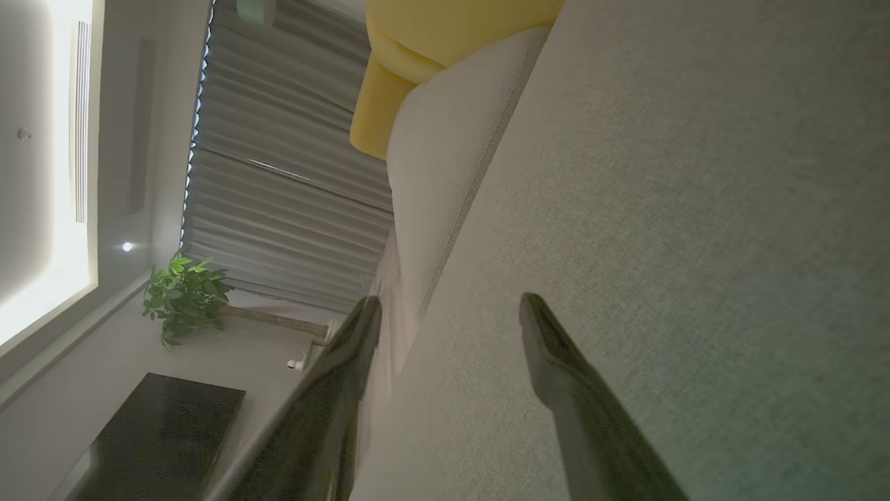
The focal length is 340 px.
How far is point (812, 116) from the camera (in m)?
0.10
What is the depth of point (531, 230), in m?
0.24
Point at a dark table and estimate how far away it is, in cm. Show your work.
Position in the image: (160, 439)
Edge pixels: (104, 427), (210, 473)
Apparent span = √((210 - 104)² + (473 - 427)²) = 116 px
Physical span ≈ 73.4 cm
Depth = focal length × physical span / apparent span = 340 × 73.4 / 116 = 215.1 cm
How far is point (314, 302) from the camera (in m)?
4.15
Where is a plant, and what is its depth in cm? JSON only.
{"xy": [184, 296], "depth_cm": 293.1}
